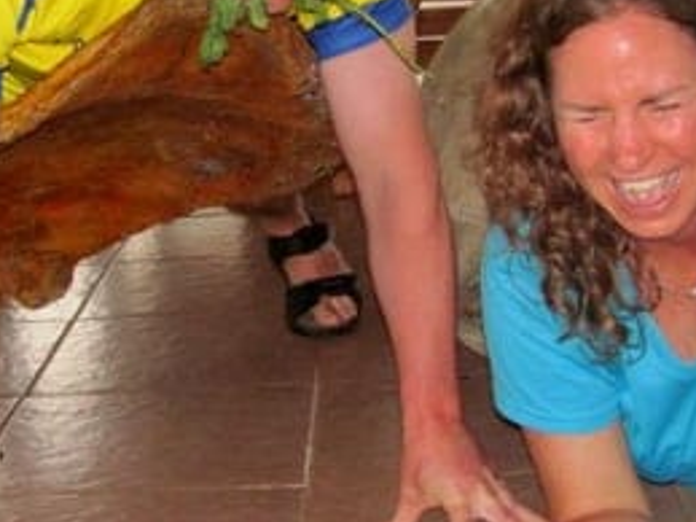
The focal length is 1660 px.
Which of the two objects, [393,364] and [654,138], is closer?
[654,138]

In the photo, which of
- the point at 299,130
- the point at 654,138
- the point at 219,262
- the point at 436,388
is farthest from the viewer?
the point at 219,262

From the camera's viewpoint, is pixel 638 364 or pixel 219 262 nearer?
pixel 638 364

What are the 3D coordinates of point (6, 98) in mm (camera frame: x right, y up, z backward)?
(-418, 199, -2027)

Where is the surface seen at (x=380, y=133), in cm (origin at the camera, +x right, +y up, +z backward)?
(4, 16, -207)

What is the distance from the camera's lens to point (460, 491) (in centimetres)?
201

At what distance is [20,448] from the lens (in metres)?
2.41

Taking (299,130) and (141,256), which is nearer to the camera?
(299,130)

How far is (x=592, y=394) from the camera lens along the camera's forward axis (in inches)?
67.6

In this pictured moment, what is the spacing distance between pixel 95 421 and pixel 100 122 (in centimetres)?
46

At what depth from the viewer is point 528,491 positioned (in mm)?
2176

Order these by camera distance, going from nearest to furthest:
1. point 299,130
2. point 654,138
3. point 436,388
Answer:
1. point 654,138
2. point 436,388
3. point 299,130

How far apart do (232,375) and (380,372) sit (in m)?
0.24

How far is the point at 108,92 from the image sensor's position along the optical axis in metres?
2.16

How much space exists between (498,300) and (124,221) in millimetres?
952

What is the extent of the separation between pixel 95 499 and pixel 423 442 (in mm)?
457

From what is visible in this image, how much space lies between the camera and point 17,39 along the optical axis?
175 cm

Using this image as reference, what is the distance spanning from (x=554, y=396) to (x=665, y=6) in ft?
1.40

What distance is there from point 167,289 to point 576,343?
1.70m

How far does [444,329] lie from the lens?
2.11 metres

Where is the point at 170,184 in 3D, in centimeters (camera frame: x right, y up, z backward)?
(-27, 12, -253)

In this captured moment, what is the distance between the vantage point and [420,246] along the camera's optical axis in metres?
2.07

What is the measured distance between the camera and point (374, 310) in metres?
3.04
